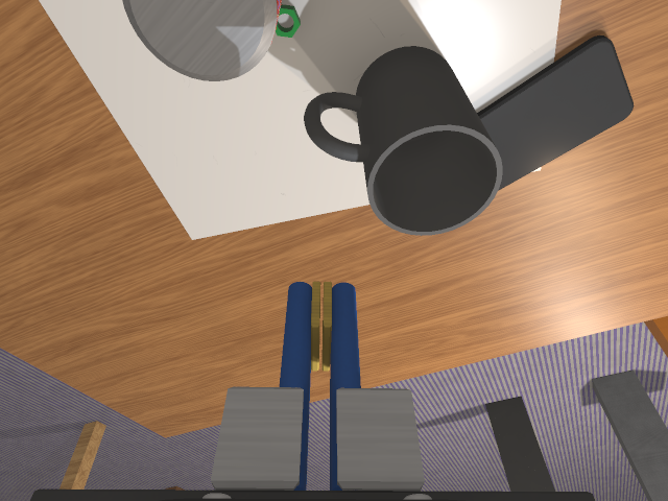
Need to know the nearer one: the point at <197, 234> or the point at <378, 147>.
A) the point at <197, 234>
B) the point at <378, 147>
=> B
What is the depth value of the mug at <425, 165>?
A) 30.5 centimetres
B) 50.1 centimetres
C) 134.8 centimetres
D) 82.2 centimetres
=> A
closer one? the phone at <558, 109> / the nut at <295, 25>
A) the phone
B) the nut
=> B
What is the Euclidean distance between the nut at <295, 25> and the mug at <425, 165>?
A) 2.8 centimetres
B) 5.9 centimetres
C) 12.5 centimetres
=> C
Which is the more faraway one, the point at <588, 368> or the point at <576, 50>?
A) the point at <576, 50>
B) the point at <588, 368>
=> B
